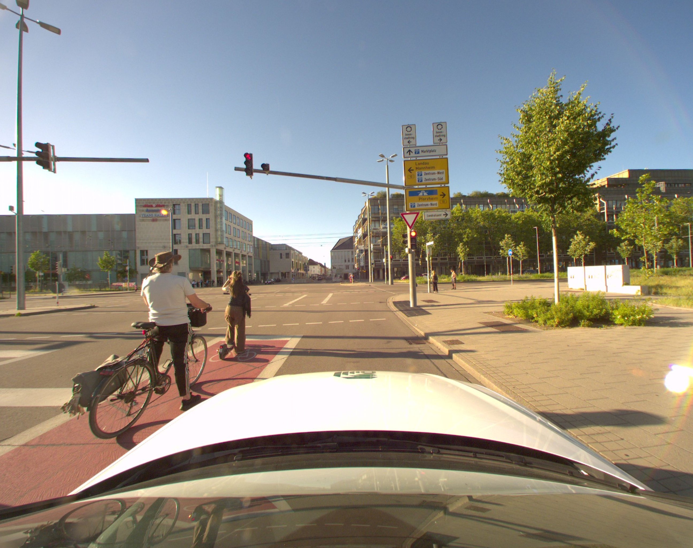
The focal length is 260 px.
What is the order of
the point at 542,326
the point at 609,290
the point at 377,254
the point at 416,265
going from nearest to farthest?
the point at 542,326 → the point at 609,290 → the point at 416,265 → the point at 377,254

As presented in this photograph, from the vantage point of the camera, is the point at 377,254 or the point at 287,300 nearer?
the point at 287,300

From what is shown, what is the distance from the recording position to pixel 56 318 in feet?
32.7

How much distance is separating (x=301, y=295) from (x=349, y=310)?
29.3 feet

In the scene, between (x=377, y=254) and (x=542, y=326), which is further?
(x=377, y=254)

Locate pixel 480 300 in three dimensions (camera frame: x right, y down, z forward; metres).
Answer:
(6.01, 1.31, 12.10)

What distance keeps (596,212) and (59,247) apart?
12248 centimetres

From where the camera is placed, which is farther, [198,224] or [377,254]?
[377,254]

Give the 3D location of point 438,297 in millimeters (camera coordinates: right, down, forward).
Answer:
(4937, 1370, 14641)

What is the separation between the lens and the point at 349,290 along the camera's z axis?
909 inches

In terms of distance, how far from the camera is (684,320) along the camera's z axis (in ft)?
19.6

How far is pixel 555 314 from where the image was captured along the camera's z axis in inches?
243

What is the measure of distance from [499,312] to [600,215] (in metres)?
88.7

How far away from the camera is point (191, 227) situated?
6186 centimetres

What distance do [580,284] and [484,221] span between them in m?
43.7

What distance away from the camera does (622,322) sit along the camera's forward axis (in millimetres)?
5980

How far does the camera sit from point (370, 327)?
7229 millimetres

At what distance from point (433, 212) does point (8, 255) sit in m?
93.1

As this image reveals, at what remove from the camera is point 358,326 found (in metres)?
7.53

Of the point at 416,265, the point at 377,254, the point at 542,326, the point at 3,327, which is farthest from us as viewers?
the point at 377,254

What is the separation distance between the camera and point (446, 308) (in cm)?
1001

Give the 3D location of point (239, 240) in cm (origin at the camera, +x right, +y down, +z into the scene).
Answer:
(-3315, -927, 7673)

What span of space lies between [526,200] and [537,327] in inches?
141
